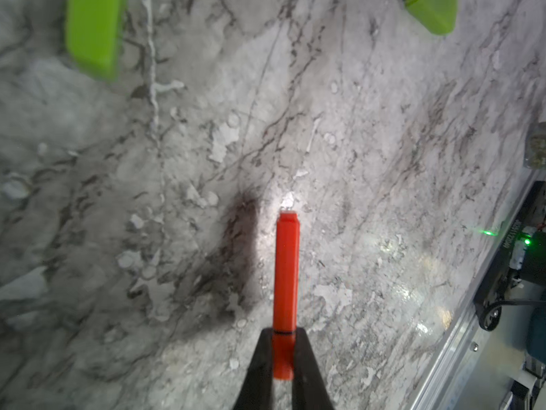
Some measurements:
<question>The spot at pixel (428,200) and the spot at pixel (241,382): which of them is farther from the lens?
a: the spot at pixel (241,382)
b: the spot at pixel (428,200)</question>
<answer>b: the spot at pixel (428,200)</answer>
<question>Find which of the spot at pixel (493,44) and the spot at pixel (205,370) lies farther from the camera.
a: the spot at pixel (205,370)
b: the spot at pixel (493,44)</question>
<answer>b: the spot at pixel (493,44)</answer>
